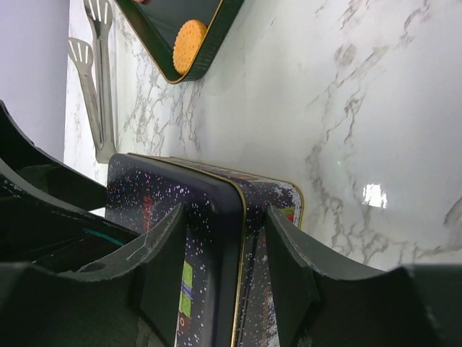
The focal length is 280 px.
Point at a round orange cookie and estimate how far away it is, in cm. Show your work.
Pixel: (188, 41)
Edges: (175, 68), (198, 20)
Size in the image = √((198 - 175)² + (68 - 20)²) = 53 px
True size ≈ 4.6 cm
Depth = focal length · true size / size in the image = 280 · 4.6 / 53 = 24.3 cm
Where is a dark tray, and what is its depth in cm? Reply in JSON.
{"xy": [156, 21], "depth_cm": 33.4}
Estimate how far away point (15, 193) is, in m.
0.138
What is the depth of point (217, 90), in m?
0.245
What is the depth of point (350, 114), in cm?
15.8
